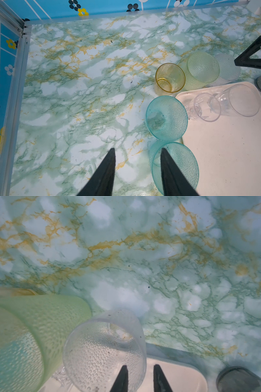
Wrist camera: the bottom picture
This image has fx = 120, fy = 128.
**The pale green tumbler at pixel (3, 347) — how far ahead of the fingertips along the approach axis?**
In the gripper's forward direction, the gap from the tips to the pale green tumbler at pixel (3, 347) measures 2.9 centimetres.

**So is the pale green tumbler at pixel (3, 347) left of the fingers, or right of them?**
With the gripper as reference, the pale green tumbler at pixel (3, 347) sits to the left.

